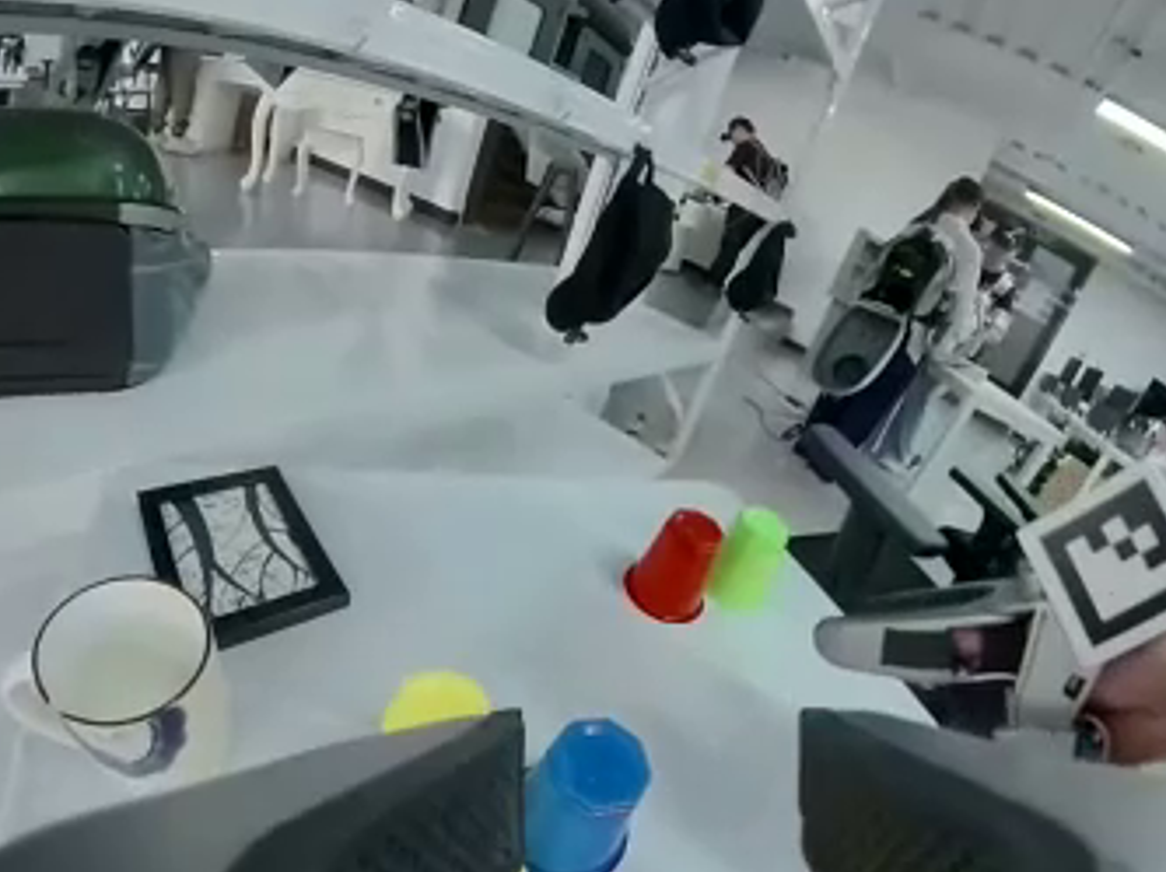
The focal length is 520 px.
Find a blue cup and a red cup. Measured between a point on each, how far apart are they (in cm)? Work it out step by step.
Blue cup: at (583, 793), depth ≈ 20.9 cm
Red cup: at (670, 576), depth ≈ 41.2 cm
Offset in the image plane ≈ 6.7 cm
Depth offset = 41.2 − 20.9 = 20.3 cm
Straight-line distance = √(offset in the image plane² + depth offset²) = √(6.7² + 20.3²) = 21.4 cm
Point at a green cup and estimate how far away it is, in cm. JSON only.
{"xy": [754, 551], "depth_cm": 44.9}
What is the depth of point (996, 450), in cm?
410.2
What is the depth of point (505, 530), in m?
0.441
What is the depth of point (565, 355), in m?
0.918
